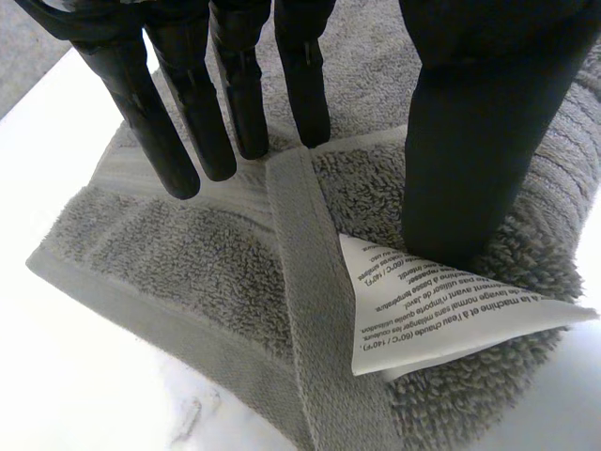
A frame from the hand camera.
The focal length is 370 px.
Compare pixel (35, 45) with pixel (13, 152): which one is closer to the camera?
Pixel (13, 152).
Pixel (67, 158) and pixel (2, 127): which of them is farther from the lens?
Pixel (2, 127).
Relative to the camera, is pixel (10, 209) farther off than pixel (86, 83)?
No.
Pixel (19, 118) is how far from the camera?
47.7cm.
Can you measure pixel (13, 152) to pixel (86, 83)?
11.6cm.
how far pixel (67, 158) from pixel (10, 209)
7.1cm.
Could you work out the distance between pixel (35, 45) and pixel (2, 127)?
12.1cm.
